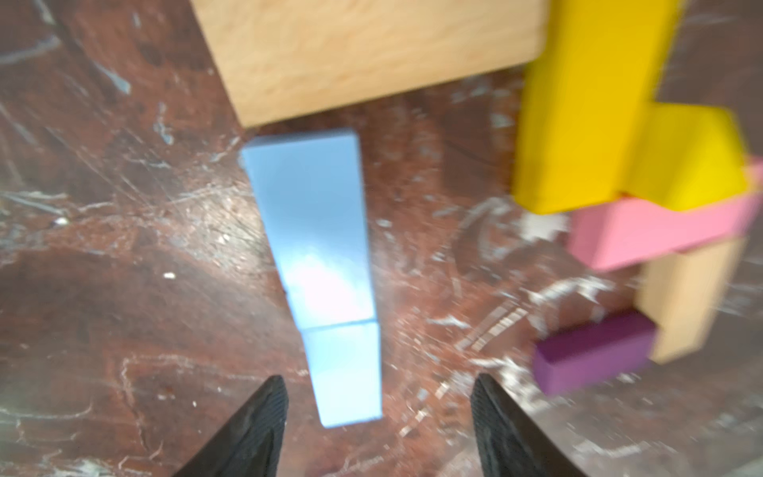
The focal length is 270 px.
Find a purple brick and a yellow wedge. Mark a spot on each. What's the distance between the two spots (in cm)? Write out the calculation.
Purple brick: at (595, 354), depth ≈ 13.7 cm
Yellow wedge: at (686, 158), depth ≈ 7.2 cm
Difference in the image plane ≈ 8.1 cm
Depth difference = 13.7 - 7.2 = 6.5 cm
Total distance = √(difference in the image plane² + depth difference²) = √(8.1² + 6.5²) = 10.4 cm
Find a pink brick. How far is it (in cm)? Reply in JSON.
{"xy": [656, 231], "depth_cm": 10.0}
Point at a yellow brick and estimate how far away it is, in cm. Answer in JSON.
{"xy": [579, 104], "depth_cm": 7.4}
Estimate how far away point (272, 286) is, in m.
0.103
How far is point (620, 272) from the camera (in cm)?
13.1
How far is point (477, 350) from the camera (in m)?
0.142
